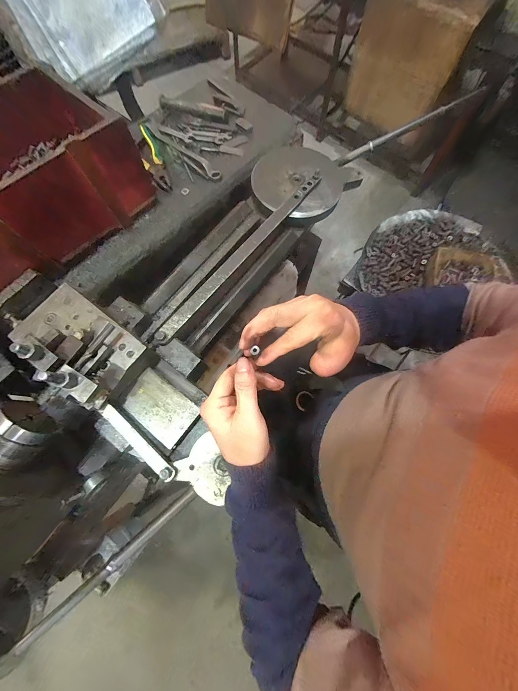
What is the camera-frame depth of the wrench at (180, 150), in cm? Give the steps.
Edge pixels: (145, 121), (220, 180)
True span across the line of sight ≈ 22.2 cm
Span in pixels = √((220 − 145)² + (180 − 121)²) = 95 px
Focal length ≈ 250 px
Distance = focal length × true span / span in pixels = 250 × 22.2 / 95 = 58.4 cm
